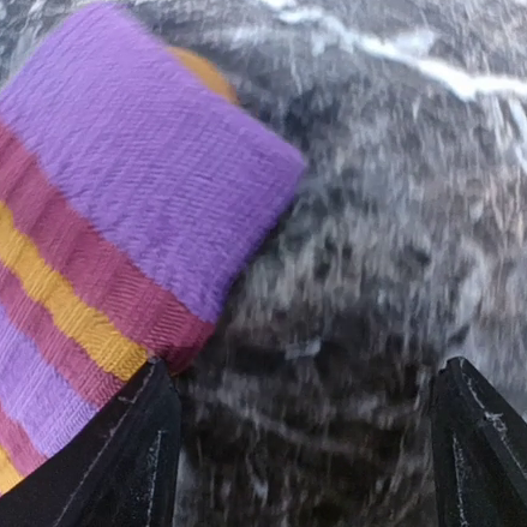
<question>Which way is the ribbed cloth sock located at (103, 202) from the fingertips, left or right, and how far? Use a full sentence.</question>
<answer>The side offset from the fingertips to the ribbed cloth sock located at (103, 202) works out to 4.4 centimeters to the left.</answer>
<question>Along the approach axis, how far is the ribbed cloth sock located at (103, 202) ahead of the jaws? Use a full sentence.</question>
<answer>To be level with the ribbed cloth sock located at (103, 202), the gripper must still advance 2.1 centimeters.</answer>
